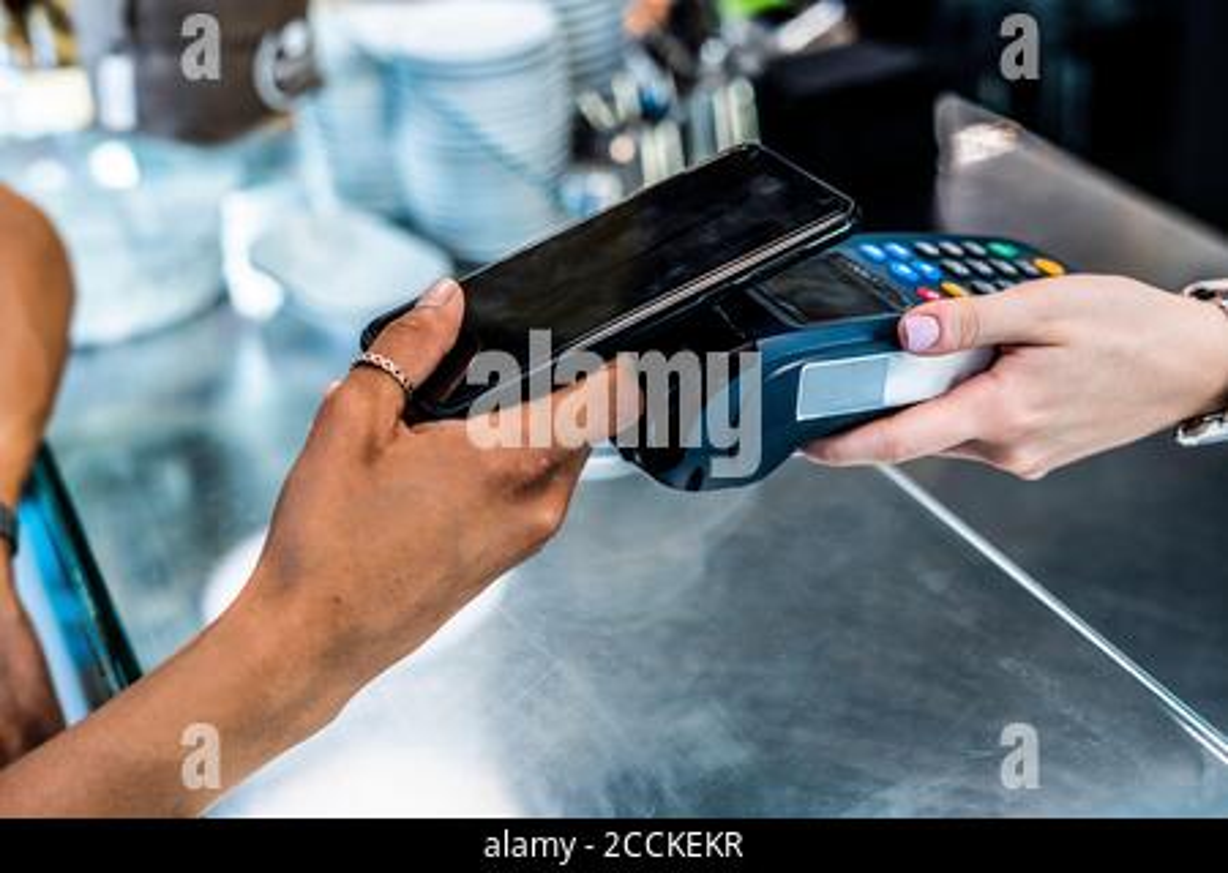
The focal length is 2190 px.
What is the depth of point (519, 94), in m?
0.874
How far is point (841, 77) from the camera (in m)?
0.898
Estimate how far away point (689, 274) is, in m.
0.594
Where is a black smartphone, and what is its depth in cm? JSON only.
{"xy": [637, 265], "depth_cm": 60.5}
